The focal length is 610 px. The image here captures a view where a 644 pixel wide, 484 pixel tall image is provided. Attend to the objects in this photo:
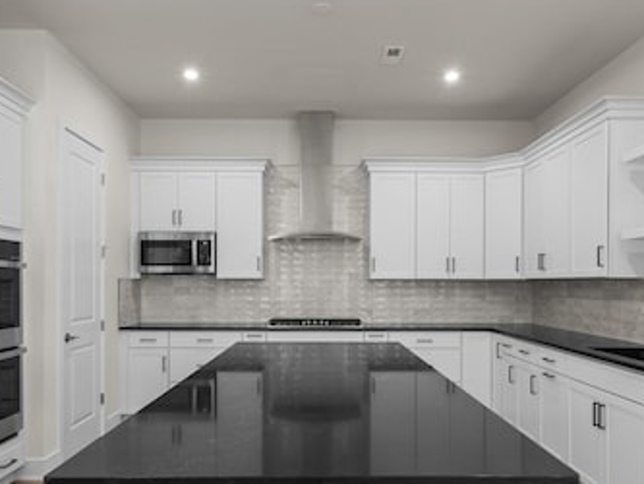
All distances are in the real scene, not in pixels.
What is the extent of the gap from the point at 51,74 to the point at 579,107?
4057 millimetres

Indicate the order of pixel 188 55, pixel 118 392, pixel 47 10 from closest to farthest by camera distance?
pixel 47 10 < pixel 188 55 < pixel 118 392

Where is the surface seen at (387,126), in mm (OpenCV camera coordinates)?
(651, -1131, 6222)

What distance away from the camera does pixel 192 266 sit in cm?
564

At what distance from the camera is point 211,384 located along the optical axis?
6.84 ft

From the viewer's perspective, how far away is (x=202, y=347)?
5.38 m

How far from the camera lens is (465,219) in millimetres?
5765

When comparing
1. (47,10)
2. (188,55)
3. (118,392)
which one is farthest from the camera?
(118,392)

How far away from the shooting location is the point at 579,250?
171 inches

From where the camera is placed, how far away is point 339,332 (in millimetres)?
5339

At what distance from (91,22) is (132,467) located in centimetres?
351

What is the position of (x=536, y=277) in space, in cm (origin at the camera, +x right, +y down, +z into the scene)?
(178, 31, 508)

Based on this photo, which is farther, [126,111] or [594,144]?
[126,111]

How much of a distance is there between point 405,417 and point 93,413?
3.78 meters

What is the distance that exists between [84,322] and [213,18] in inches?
92.8

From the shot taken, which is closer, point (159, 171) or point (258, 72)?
point (258, 72)

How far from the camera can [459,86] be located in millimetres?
5180

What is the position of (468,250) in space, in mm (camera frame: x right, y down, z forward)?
(1374, 98, 5744)

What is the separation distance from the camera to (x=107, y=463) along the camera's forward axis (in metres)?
1.17

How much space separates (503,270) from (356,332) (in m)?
1.47

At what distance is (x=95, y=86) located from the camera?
4949 millimetres

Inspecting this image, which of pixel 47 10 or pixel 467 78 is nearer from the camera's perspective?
pixel 47 10

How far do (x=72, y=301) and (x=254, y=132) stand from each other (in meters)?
2.66
